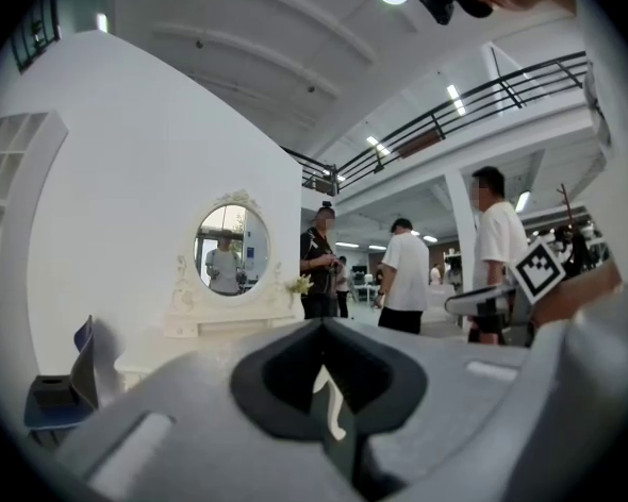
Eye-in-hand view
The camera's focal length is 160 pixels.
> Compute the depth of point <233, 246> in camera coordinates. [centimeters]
104.6cm
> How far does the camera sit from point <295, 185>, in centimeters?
137.8cm
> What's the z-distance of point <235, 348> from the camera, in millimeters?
70mm
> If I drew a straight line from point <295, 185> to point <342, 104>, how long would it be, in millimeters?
3770mm
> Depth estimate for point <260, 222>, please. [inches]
44.1in
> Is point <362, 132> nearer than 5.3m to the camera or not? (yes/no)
yes
